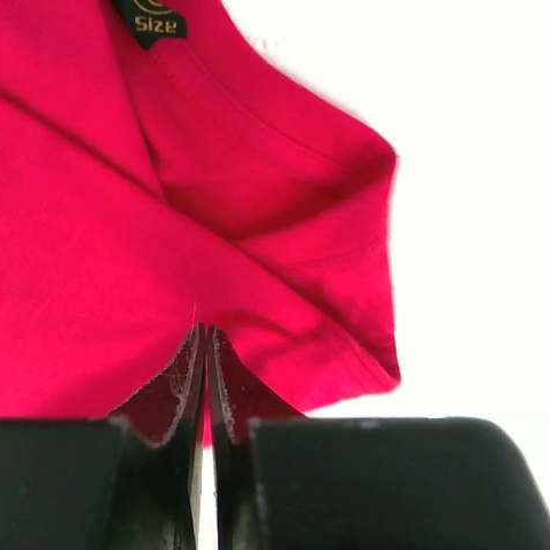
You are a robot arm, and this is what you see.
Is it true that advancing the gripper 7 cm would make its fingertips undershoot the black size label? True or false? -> false
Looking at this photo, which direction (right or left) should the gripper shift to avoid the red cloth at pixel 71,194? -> right
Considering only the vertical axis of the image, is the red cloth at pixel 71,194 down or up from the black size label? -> down
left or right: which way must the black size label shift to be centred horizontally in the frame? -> right
